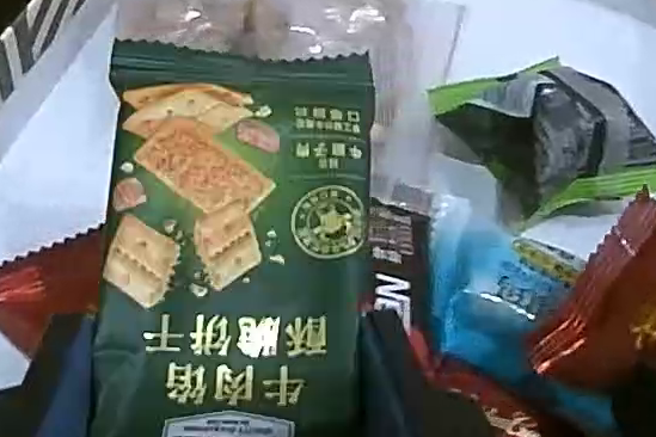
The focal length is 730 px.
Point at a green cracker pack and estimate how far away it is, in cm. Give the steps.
Position in the image: (234, 275)
Edge pixels: (102, 285), (361, 302)
Size in the image = sqrt((361 - 102)^2 + (302 - 285)^2) = 260 px
True size ≈ 4.4 cm
Distance = focal length * true size / size in the image = 730 * 4.4 / 260 = 12.4 cm
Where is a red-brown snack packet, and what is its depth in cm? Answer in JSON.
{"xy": [653, 290], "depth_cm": 12.3}
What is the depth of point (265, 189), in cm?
13.1
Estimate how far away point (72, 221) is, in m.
0.19
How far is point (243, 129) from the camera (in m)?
0.14
